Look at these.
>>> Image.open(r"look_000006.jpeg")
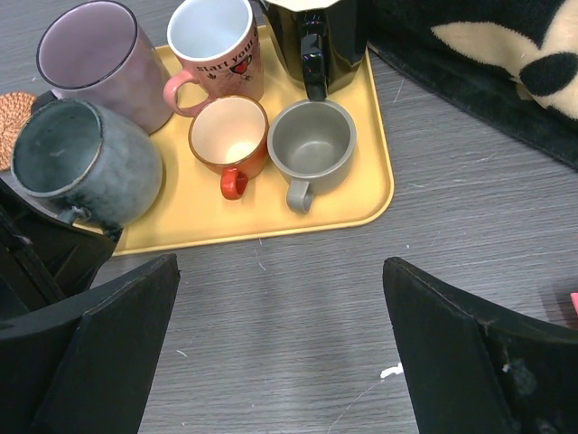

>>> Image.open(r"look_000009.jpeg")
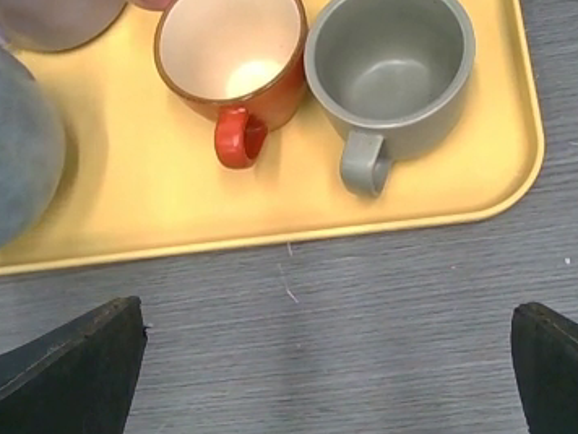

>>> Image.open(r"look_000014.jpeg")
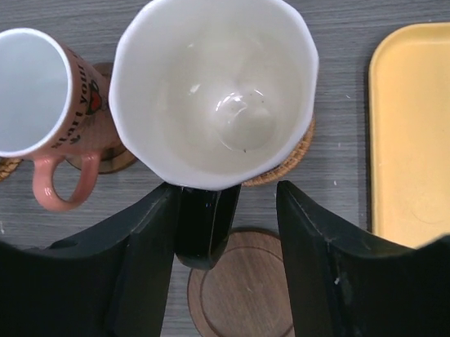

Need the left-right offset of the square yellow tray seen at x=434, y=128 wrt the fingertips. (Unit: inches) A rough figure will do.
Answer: 5 in right
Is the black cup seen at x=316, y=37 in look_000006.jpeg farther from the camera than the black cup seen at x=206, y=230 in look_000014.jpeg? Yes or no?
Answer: Yes
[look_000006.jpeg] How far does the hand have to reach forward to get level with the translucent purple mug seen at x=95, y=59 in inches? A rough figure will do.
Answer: 9 in
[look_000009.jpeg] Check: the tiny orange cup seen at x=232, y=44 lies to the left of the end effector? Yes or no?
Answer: Yes
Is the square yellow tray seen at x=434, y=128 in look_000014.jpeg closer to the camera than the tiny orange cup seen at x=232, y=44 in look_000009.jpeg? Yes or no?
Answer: Yes
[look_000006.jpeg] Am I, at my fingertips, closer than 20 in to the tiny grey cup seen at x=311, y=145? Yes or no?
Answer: Yes
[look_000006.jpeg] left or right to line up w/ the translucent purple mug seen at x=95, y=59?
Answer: Left
